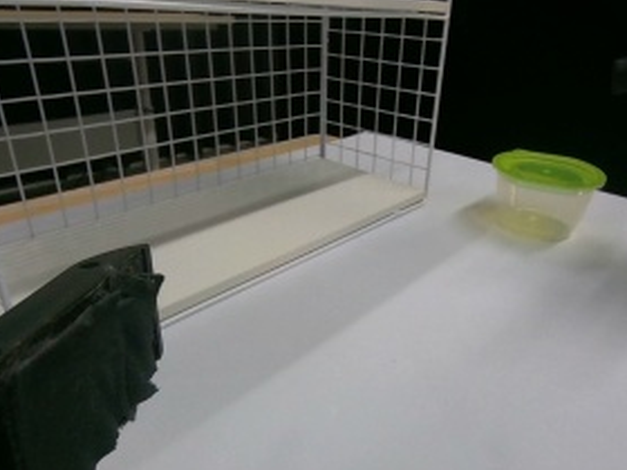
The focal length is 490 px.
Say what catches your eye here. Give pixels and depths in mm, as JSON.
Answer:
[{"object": "tub", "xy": [547, 189], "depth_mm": 414}]

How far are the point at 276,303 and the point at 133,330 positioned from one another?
0.272 meters

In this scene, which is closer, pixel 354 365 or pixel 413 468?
pixel 413 468

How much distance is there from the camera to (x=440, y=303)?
352mm

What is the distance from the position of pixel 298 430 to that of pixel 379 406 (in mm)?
46

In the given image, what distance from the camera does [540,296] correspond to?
360mm

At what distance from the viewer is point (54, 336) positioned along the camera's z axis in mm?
63

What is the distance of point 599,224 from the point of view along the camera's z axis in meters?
0.487

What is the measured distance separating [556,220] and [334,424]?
0.303 meters

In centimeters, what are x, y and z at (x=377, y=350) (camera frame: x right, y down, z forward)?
(4.1, 7.3, 30.3)

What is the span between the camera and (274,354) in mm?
298

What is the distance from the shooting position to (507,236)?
1.501 feet

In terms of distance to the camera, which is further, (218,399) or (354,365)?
(354,365)

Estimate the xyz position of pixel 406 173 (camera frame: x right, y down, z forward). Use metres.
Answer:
(0.119, -0.078, 0.611)

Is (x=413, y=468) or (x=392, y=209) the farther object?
(x=392, y=209)

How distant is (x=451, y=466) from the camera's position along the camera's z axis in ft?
0.737

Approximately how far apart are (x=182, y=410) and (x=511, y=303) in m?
0.241

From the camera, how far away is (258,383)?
0.276 m
